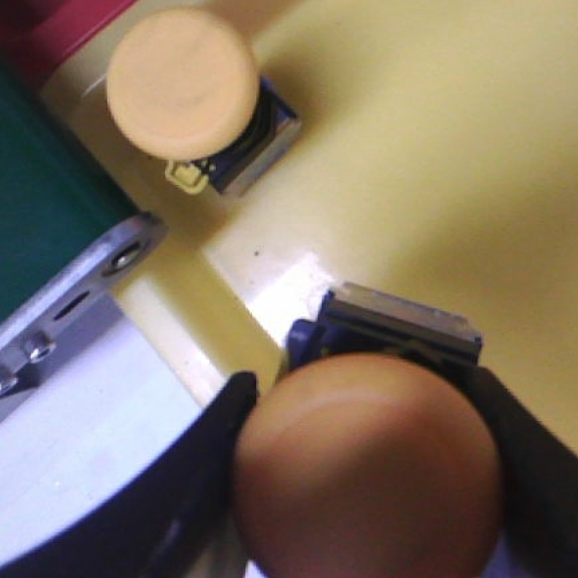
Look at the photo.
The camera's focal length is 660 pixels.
estimated depth of the yellow tray:
238 mm
the yellow button @ x=181, y=81 physical width:
38 mm
the yellow button @ x=181, y=81 depth:
167 mm
